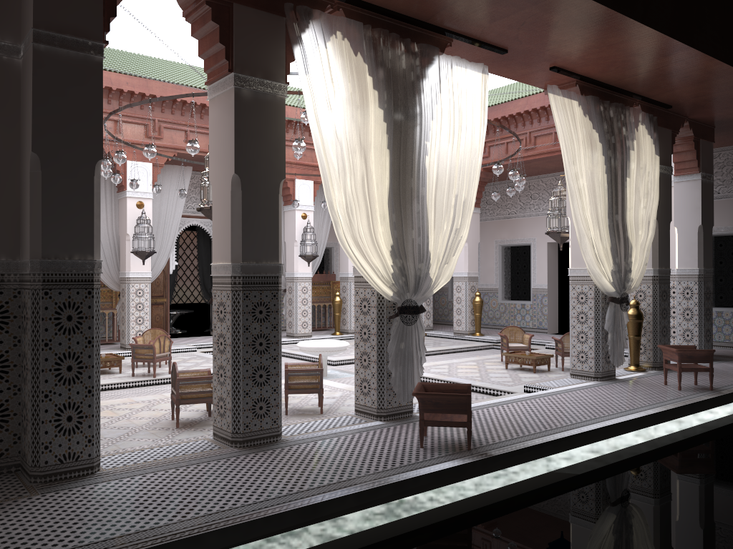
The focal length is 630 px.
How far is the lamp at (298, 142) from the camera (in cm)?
571.3
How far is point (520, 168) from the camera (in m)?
4.897
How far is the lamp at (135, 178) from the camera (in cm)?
510.5
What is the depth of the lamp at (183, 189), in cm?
569.0
